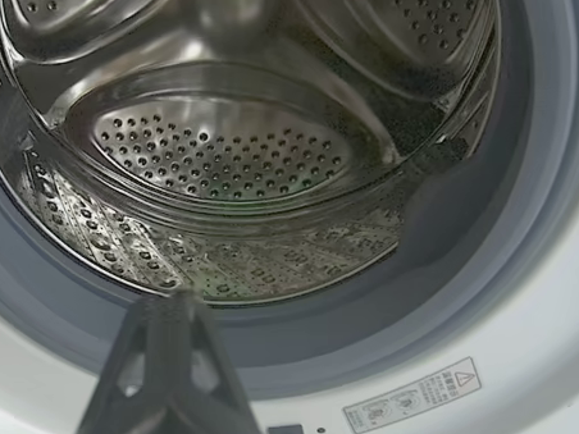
[request] What's the camera's distance to the spot at column 242, row 147 in centimeters?
[reply] 74.2 cm
[request] Measure the spot at column 35, row 88 to the spot at column 529, row 50, straight line. Give it in centimeters.
[reply] 55.5 cm
[request] Give me the range from the camera to the spot at column 40, row 277. Give it in centimeters.
[reply] 37.4 cm
[request] From the camera, how far is the spot at column 502, row 184 in centimeters?
[reply] 33.8 cm
